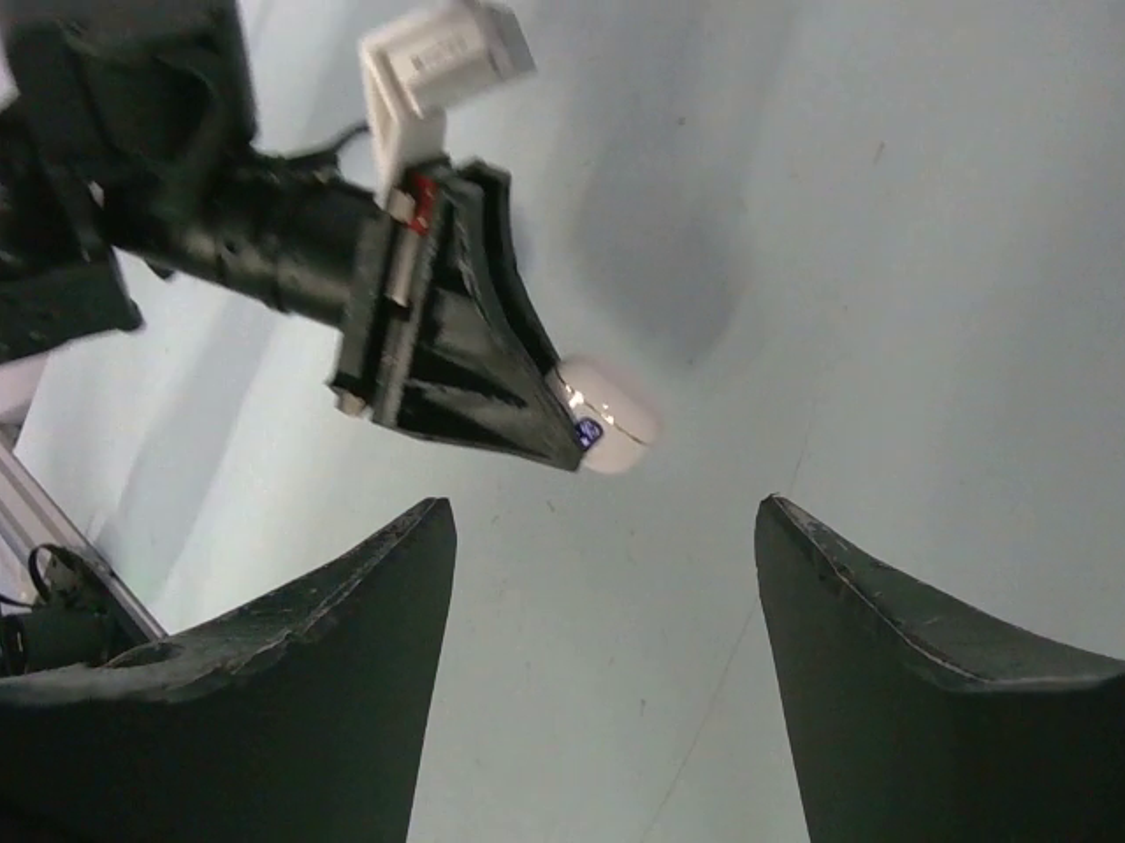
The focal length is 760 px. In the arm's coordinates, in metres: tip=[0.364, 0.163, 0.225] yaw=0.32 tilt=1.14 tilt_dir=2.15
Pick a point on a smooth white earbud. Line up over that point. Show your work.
Smooth white earbud: at (619, 425)
Spot straight below the gripper: (835, 541)
Error right in the picture ≈ -0.072 m
Error up in the picture ≈ 0.046 m
Picture right, in the arm's axes = (cos(yaw), sin(yaw)) = (cos(0.32), sin(0.32)) = (0.949, 0.315)
Picture up, in the arm's axes = (-sin(yaw), cos(yaw)) = (-0.315, 0.949)
Move = error right · picture right + error up · picture up = -0.072 · (0.949, 0.315) + 0.046 · (-0.315, 0.949) = (-0.083, 0.021) m
New position = tip + move = (0.364, 0.163) + (-0.083, 0.021) = (0.281, 0.184) m
Length of the move = √((-0.083)² + 0.021²) = 0.086 m
Lined up before the move (within 0.02 m)? 0.086 ≥ 0.02, so no
